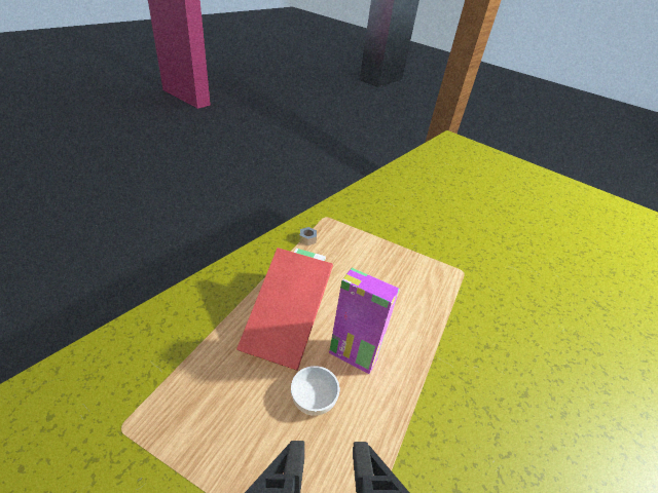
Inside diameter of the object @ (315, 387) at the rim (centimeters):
5.7
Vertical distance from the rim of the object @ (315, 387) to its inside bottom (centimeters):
2.0
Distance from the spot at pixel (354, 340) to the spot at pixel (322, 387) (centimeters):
7.6
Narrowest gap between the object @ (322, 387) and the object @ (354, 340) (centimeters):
3.8
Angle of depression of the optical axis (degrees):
40
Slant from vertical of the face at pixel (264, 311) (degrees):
62
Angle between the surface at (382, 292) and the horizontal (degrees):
1
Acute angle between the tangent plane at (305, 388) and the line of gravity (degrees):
89
